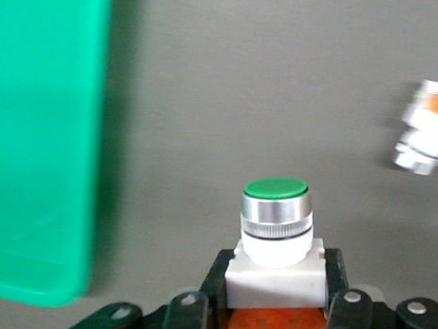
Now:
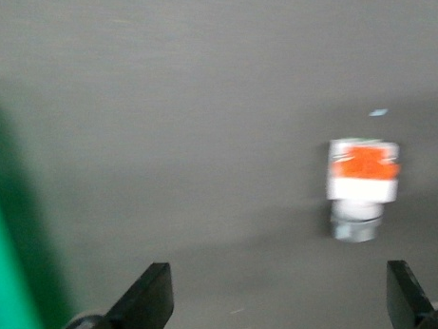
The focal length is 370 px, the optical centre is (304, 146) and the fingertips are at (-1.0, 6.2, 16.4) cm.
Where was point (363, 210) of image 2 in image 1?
[431, 147]
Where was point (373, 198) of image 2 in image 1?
out of view
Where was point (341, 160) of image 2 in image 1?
[432, 95]
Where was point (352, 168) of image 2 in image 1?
out of view
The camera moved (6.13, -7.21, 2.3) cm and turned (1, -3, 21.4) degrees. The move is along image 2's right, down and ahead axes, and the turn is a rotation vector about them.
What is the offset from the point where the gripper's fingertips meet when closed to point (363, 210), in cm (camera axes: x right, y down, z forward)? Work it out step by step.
Same point in image 1: (431, 147)
Lens distortion: small
Without the rotation = (431, 147) rotated by (-1, 3, -21.4) degrees = (445, 103)
Parallax in y = 103 - 210 = -107 px
Pixels from centre = 103 - 146 = -43 px
Depth = (focal length × move down - pixels from centre × move ahead) / parallax = (370 × (-7.21) - (-43) × 2.3) / (-107) = (-2667.7 - (-98.9)) / (-107) = -2568.8 / (-107) = 24.0 cm
Right of the camera = (x - centre x) × depth / focal length = (363 - 304) × 24.0 / 370 = 3.8 cm
Down from the camera = (y - centre y) × depth / focal length = (210 - 146) × 24.0 / 370 = 4.2 cm
From the fingertips = (right, down, depth) - fingertips = (3.8, 4.2, 24.0) - (-1.0, 6.2, 16.4) = (4.8, -2.0, 7.6) cm
Between the fingers? no
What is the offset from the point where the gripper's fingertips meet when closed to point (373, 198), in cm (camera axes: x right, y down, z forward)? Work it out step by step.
Same point in image 1: out of view, so can't triangulate
Estimated depth ≈ 23.2 cm
Right of the camera = (x - centre x) × depth / focal length = (373 - 304) × 23.2 / 370 = 4.3 cm
Down from the camera = (y - centre y) × depth / focal length = (198 - 146) × 23.2 / 370 = 3.3 cm
From the fingertips = (right, down, depth) - fingertips = (4.3, 3.3, 23.2) - (-1.0, 6.2, 16.4) = (5.3, -2.9, 6.8) cm
Between the fingers? no
